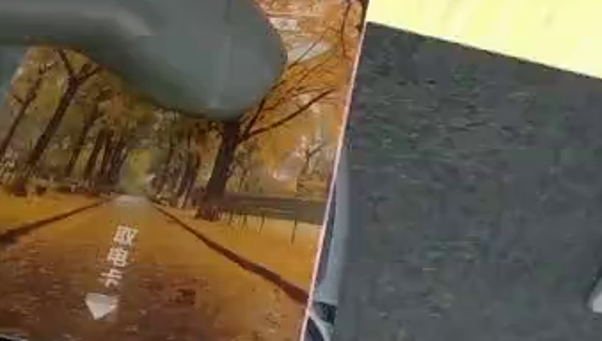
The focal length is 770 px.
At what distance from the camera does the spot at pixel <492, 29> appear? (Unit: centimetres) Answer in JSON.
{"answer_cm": 22}
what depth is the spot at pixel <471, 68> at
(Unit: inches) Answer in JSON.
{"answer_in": 45}
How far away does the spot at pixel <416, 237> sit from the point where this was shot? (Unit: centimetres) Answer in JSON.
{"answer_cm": 131}
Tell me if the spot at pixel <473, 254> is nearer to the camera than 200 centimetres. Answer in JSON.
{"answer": true}
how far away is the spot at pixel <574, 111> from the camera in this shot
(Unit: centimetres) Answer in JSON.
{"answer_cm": 125}
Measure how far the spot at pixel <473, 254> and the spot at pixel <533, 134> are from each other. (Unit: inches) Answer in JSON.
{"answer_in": 10}
